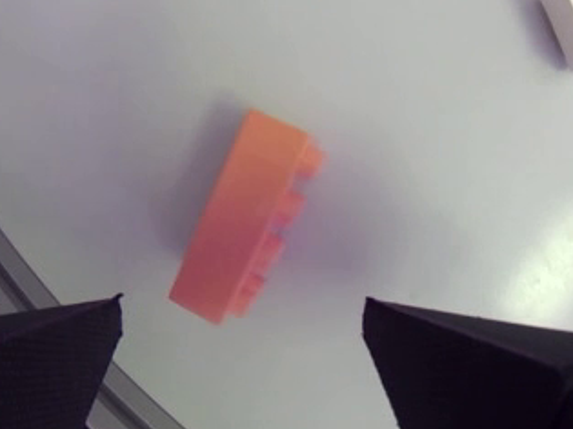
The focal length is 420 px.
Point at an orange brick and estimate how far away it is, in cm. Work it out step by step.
Pixel: (246, 215)
Endpoints: (205, 317), (289, 124)
Size in the image = √((289 - 205)² + (317 - 124)²) = 210 px
Physical size ≈ 6.2 cm
Depth = focal length · physical size / size in the image = 420 · 6.2 / 210 = 12.4 cm
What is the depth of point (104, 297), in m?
0.167
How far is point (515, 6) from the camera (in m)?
0.114
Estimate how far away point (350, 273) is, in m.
0.139
